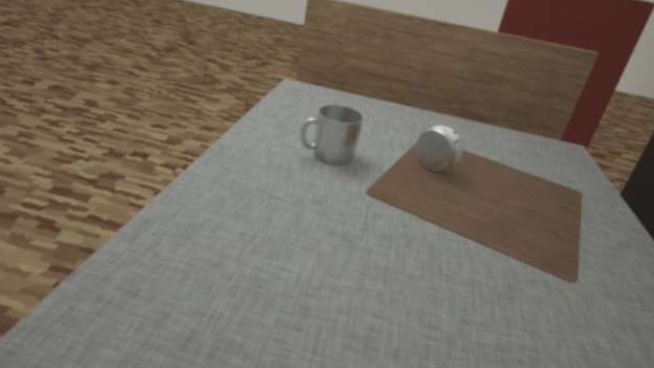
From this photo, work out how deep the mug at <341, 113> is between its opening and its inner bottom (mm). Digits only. 79
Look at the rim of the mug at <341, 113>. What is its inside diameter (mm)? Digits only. 78
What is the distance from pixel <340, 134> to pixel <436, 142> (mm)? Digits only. 180
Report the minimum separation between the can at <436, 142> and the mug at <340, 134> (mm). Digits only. 114
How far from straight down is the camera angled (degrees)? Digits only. 59
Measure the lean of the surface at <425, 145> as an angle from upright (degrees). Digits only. 0
